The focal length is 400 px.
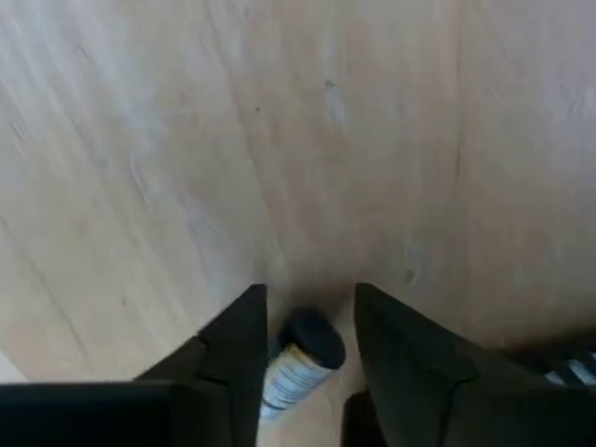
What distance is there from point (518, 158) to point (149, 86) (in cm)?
7.7

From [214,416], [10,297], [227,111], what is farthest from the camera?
[10,297]

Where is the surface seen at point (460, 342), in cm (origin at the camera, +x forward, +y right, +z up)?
(7.3, 2.9, -2.1)

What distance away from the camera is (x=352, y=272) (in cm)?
10.1

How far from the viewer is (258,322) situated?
0.083 meters

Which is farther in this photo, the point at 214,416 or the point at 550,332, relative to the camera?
the point at 550,332

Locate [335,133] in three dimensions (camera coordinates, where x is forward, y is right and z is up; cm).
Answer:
(8.2, 0.7, 1.8)

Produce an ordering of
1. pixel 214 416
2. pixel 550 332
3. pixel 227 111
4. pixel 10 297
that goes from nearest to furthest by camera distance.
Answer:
pixel 214 416 → pixel 227 111 → pixel 10 297 → pixel 550 332

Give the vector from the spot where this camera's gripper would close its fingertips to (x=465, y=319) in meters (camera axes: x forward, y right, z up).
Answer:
(0.004, 0.043, -0.006)

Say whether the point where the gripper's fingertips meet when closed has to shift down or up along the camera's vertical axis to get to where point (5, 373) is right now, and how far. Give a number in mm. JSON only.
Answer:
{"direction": "down", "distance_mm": 24}

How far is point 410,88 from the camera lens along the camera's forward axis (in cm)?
7.9

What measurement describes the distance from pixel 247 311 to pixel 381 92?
2.05 inches

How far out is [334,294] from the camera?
10.5 cm

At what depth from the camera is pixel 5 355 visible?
0.108 metres

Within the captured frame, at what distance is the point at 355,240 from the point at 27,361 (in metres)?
0.100

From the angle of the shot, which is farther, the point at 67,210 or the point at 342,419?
the point at 342,419

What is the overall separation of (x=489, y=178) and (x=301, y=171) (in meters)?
0.042

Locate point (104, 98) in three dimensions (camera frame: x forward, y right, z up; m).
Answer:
(0.074, -0.037, 0.024)

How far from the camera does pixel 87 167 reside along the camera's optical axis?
8.1cm

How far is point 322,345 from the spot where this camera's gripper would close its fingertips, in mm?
16

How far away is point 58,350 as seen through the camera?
10.9 centimetres

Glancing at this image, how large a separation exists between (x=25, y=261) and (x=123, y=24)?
0.061 meters

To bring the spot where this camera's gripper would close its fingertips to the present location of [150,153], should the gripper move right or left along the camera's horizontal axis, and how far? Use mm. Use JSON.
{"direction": "left", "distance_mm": 33}

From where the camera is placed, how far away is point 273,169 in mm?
84

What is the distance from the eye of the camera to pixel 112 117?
7.6 cm

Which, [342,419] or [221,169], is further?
[342,419]

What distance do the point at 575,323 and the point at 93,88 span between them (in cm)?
13.6
